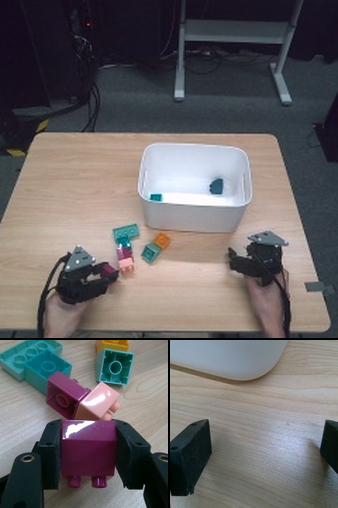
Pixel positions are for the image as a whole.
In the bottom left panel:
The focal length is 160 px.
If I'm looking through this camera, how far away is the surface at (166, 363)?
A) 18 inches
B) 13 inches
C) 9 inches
C
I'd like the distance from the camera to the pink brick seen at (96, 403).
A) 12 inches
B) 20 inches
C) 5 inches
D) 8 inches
C
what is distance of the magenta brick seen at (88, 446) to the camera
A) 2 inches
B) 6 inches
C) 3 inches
C
